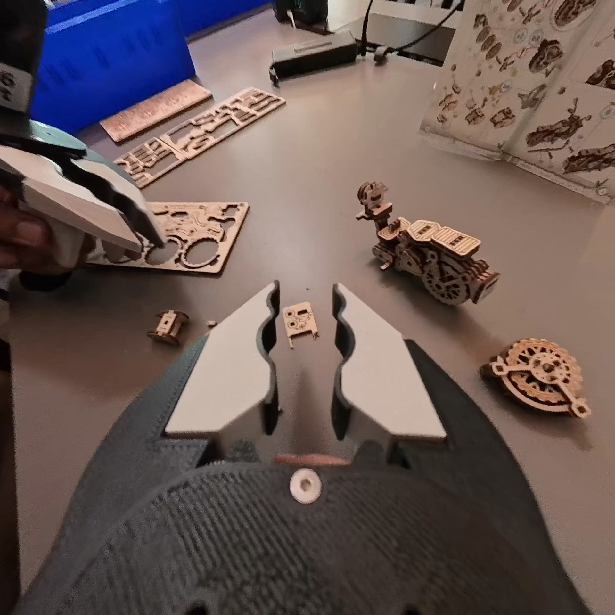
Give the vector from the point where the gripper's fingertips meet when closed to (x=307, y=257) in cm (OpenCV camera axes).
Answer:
(0.0, -2.8, 6.9)

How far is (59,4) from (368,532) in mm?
805

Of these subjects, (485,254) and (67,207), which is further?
(485,254)

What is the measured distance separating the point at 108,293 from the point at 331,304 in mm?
202

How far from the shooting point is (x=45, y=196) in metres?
0.144

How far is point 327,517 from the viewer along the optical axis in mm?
46

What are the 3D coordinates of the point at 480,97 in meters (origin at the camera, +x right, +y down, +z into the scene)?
(0.153, -0.185, 0.228)

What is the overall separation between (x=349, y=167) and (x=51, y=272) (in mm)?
294

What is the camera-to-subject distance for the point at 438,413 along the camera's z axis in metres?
0.068

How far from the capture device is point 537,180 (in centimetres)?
22.5

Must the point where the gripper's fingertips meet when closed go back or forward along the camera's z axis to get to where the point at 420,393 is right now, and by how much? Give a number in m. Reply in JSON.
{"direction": "back", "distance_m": 0.080}

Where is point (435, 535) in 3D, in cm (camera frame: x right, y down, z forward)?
(2.2, 3.9, 4.4)

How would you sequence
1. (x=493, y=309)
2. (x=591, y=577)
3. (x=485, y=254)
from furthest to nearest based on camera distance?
(x=485, y=254)
(x=493, y=309)
(x=591, y=577)

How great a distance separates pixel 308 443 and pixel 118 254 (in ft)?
0.660

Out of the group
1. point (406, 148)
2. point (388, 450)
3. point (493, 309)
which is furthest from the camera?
point (406, 148)

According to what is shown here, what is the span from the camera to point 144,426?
0.064 metres

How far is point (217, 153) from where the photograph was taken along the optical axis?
0.327 meters

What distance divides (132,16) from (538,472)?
0.672m

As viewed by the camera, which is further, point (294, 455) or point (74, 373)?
point (74, 373)

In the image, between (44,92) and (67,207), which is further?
(44,92)

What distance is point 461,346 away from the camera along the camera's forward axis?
165mm

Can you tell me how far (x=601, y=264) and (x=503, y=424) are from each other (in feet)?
0.454

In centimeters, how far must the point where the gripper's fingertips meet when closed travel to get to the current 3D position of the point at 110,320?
18.1

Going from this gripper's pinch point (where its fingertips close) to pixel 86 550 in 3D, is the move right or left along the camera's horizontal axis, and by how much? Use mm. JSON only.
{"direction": "left", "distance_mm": 39}

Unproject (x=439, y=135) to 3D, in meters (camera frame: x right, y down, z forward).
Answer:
(0.133, -0.173, 0.261)

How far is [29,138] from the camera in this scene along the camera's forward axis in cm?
17.1

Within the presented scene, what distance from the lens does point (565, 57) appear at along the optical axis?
188 millimetres
